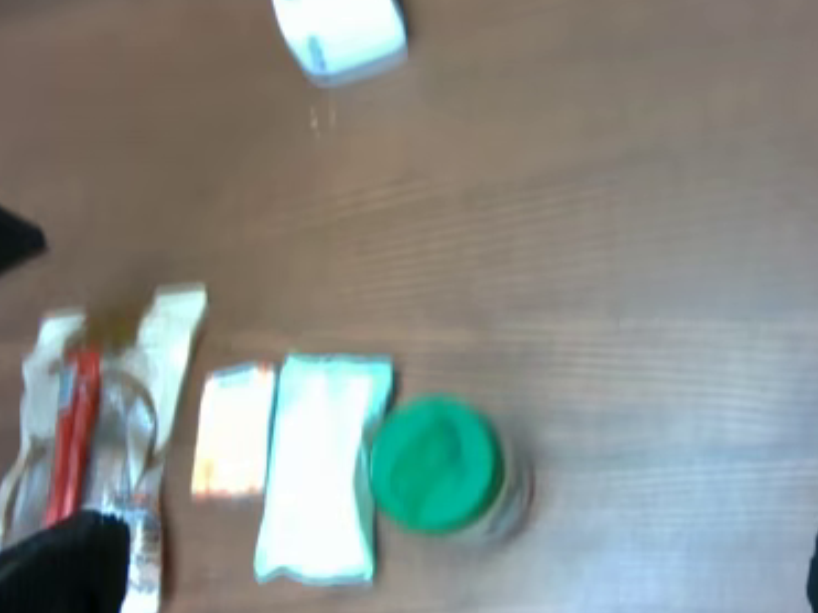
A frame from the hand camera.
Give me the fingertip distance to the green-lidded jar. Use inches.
9.9
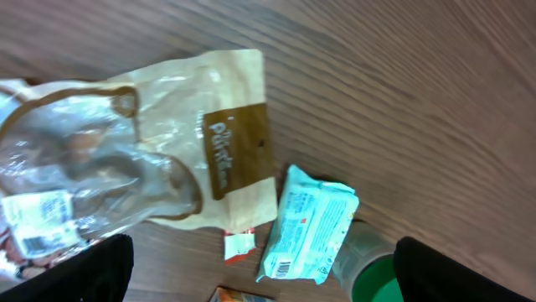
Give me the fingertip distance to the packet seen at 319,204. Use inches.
6.4
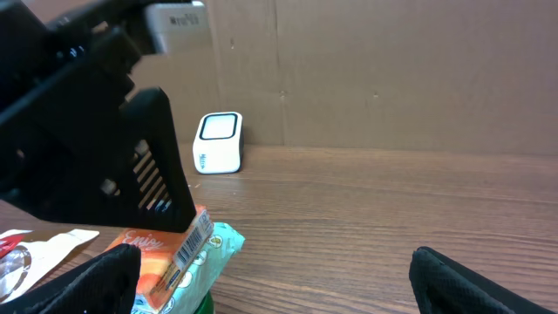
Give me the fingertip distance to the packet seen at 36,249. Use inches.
15.8
